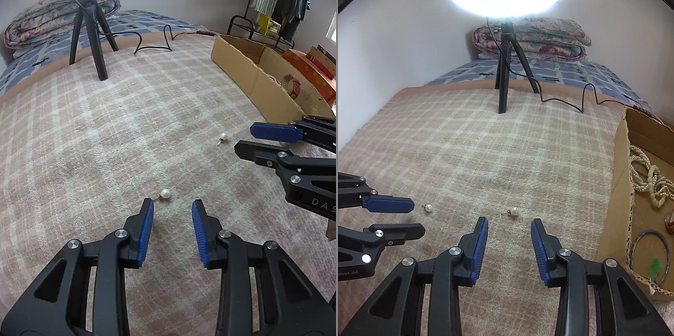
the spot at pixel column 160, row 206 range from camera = 14 centimeters
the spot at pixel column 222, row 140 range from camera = 18 centimeters
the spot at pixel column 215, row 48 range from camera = 25 centimeters
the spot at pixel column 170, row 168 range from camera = 16 centimeters
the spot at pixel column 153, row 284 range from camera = 11 centimeters
